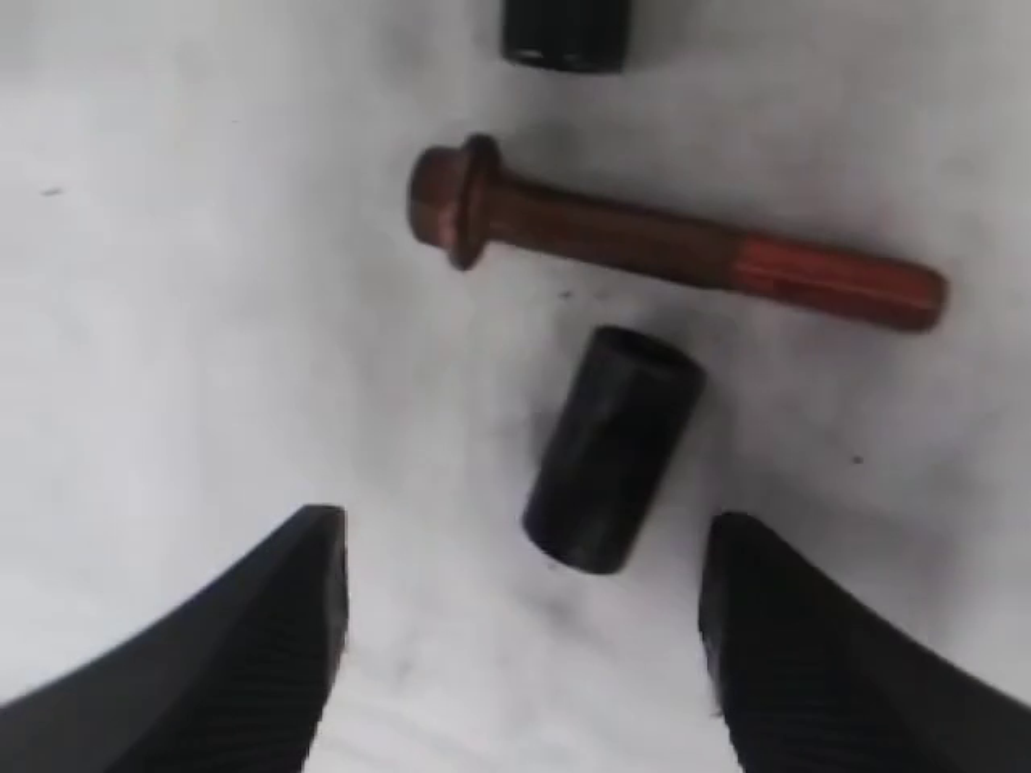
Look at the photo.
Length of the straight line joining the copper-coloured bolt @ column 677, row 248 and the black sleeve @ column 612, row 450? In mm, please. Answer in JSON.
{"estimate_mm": 29}
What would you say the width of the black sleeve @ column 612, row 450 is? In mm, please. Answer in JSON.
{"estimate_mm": 17}
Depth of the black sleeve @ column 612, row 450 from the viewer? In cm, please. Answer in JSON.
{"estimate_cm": 11.1}
